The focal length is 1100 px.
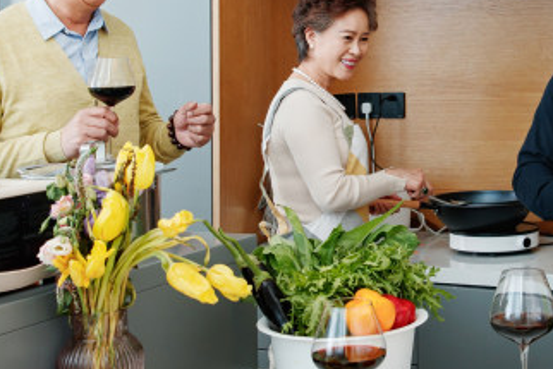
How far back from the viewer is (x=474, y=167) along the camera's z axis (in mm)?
3353

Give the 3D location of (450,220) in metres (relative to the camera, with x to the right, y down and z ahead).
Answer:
(0.46, 0.10, 2.87)

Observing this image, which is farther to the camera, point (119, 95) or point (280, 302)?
point (119, 95)

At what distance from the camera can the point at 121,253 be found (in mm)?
1405

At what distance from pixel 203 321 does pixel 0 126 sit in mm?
788

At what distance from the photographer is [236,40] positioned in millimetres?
3316

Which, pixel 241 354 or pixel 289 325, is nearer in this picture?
pixel 289 325

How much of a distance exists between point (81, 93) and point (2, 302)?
100cm

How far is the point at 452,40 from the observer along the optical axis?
11.0 feet

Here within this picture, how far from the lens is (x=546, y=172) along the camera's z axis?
2430 mm

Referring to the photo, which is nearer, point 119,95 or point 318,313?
point 318,313

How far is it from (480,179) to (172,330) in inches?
73.0

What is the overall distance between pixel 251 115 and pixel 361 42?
852mm

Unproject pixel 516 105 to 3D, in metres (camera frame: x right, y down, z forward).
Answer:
(0.72, -0.24, 3.26)

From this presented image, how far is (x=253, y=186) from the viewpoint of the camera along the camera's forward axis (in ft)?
11.2

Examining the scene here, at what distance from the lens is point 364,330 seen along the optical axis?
4.18 ft

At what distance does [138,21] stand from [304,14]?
2.98ft

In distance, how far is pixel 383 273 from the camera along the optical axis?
155 centimetres

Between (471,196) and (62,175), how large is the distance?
1.86m

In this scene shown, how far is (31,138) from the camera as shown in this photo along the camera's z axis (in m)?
2.15

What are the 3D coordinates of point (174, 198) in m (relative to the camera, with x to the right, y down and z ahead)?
(-0.30, 0.04, 3.38)
